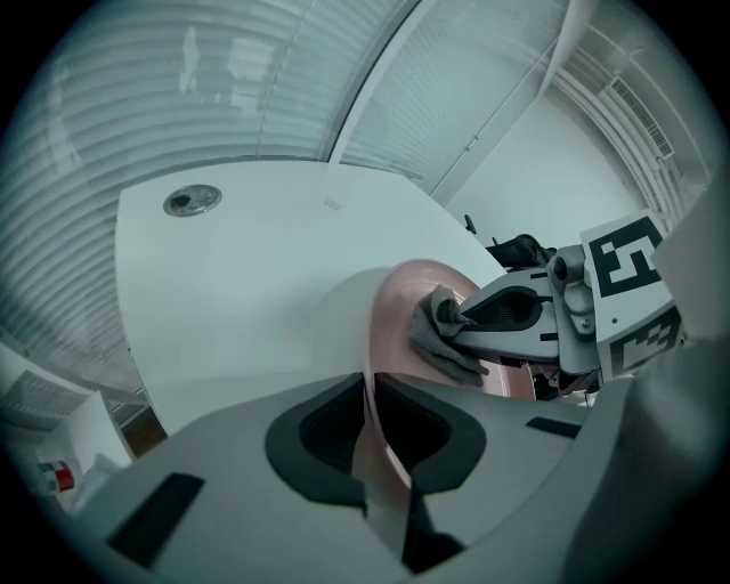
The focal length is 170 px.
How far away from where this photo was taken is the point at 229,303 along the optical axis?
0.102 metres

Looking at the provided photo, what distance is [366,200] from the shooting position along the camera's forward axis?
0.293 m

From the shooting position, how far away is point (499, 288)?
0.147m

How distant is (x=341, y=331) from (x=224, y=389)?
9.0cm

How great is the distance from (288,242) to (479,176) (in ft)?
7.930

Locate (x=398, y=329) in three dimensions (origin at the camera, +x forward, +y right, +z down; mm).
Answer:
(151, 29, 35)

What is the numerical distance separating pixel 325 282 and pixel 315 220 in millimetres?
91

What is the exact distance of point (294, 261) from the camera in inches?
5.89

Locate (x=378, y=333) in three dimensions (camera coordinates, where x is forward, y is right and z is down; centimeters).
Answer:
(13.8, 1.0, 3.6)

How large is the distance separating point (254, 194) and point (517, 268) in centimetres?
181.7

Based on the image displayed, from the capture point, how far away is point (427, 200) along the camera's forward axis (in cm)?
52.5

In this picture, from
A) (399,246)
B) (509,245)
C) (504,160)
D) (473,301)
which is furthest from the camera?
(504,160)

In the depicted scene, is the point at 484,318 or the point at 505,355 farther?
the point at 484,318

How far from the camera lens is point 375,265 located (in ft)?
0.654

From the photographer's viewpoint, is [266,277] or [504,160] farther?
[504,160]

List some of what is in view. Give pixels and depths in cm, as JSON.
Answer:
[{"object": "plate", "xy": [397, 314], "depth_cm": 15.4}]

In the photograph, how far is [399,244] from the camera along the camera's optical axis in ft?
0.827

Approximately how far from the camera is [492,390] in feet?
0.529
